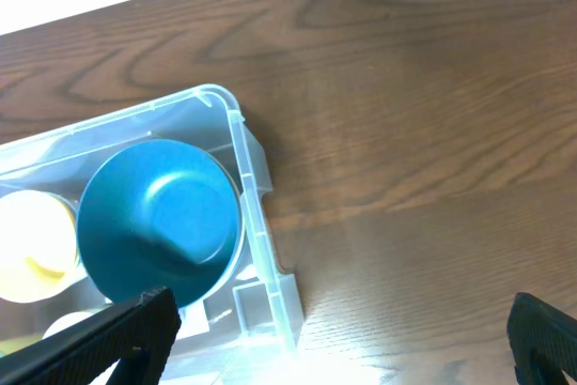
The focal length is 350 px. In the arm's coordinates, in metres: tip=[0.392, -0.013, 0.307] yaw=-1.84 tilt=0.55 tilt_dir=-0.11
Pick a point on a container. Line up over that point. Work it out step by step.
Container: pixel (237, 337)
Spot straight below the gripper: (364, 251)
Error right in the picture ≈ -0.151 m
Error up in the picture ≈ -0.104 m
Picture right, in the arm's axes = (cos(yaw), sin(yaw)) = (cos(-1.84), sin(-1.84)) = (-0.266, -0.964)
Picture up, in the arm's axes = (-sin(yaw), cos(yaw)) = (0.964, -0.266)
Move = error right × picture right + error up × picture up = -0.151 × (-0.266, -0.964) + (-0.104) × (0.964, -0.266) = (-0.060, 0.173) m
New position = tip + move = (0.392, -0.013) + (-0.060, 0.173) = (0.332, 0.160) m
Length of the move = √((-0.060)² + 0.173²) = 0.183 m
Lined up before moving (within 0.02 m)? 0.183 ≥ 0.02, so no
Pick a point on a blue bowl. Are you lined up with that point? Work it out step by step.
Blue bowl: pixel (159, 215)
Spot straight below the gripper: (364, 251)
Error right in the picture ≈ -0.234 m
Error up in the picture ≈ 0.038 m
Picture right, in the arm's axes = (cos(yaw), sin(yaw)) = (cos(-1.84), sin(-1.84)) = (-0.266, -0.964)
Picture up, in the arm's axes = (-sin(yaw), cos(yaw)) = (0.964, -0.266)
Move = error right × picture right + error up × picture up = -0.234 × (-0.266, -0.964) + 0.038 × (0.964, -0.266) = (0.099, 0.215) m
New position = tip + move = (0.392, -0.013) + (0.099, 0.215) = (0.491, 0.202) m
Length of the move = √(0.099² + 0.215²) = 0.237 m
Lined up (within 0.02 m)? 0.237 ≥ 0.02, so no
